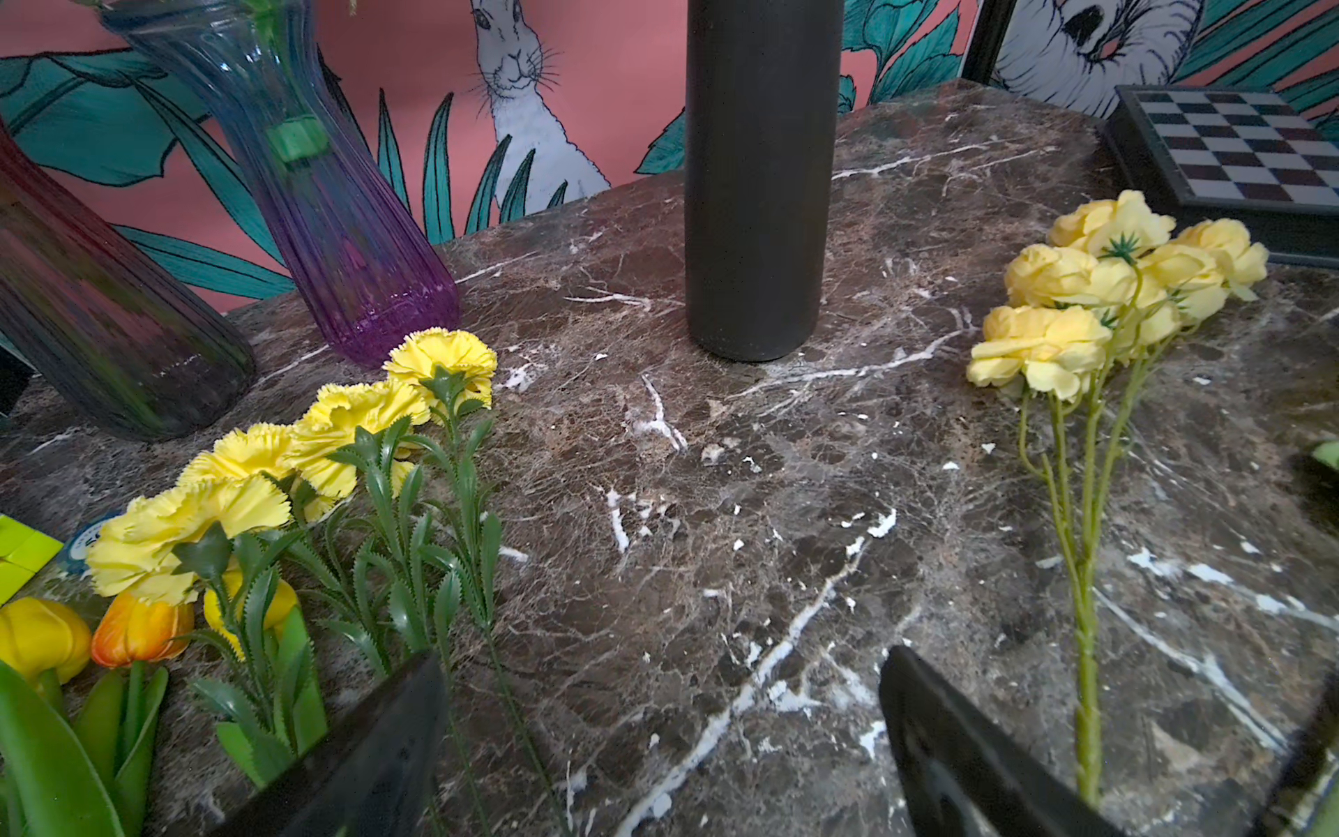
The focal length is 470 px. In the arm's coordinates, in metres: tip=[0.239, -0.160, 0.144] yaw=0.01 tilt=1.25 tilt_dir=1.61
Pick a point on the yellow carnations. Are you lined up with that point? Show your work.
Yellow carnations: pixel (349, 413)
Going straight down, the gripper lands at: (685, 785)
Gap right in the picture ≈ -0.180 m
Gap up in the picture ≈ 0.153 m
Picture right, in the arm's axes = (cos(yaw), sin(yaw)) = (cos(0.01), sin(0.01)) = (1.000, 0.010)
Picture up, in the arm's axes = (-sin(yaw), cos(yaw)) = (-0.010, 1.000)
Move = gap right × picture right + gap up × picture up = -0.180 × (1.000, 0.010) + 0.153 × (-0.010, 1.000) = (-0.182, 0.151) m
Goal = tip + move = (0.239, -0.160) + (-0.182, 0.151) = (0.057, -0.009) m
Distance to move = √((-0.182)² + 0.151²) = 0.236 m
Lined up (within 0.02 m)? 0.236 ≥ 0.02, so no
